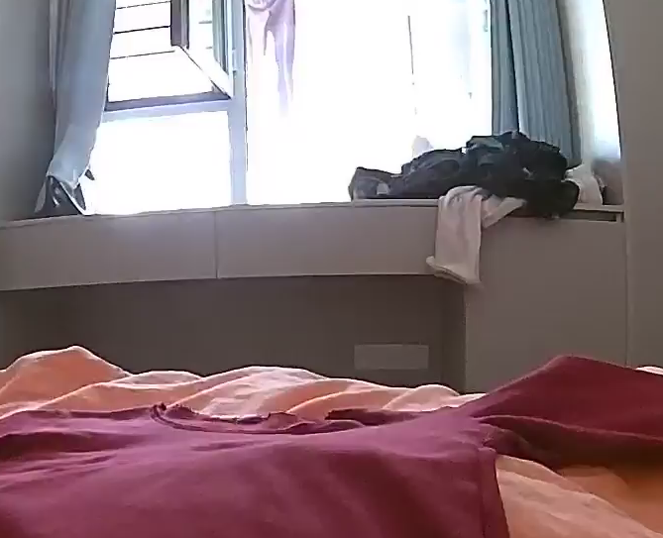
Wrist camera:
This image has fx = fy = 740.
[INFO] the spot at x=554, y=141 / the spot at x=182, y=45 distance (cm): 125
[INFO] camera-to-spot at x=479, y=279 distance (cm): 197
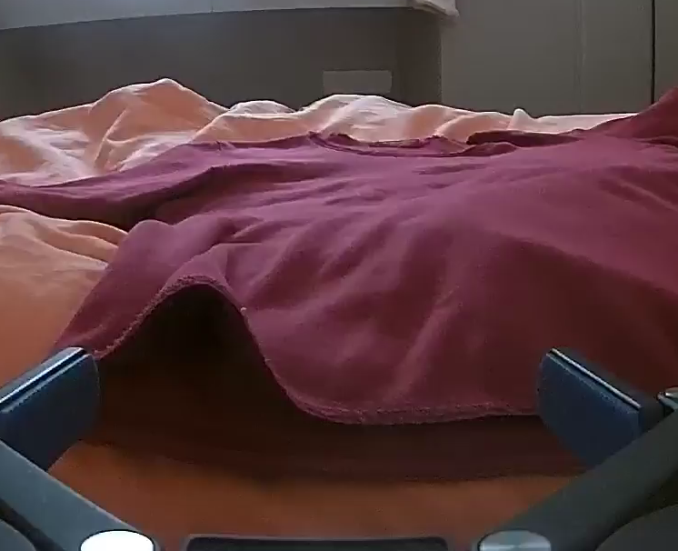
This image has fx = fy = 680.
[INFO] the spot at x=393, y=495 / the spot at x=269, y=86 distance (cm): 236
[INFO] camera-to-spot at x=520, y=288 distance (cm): 25
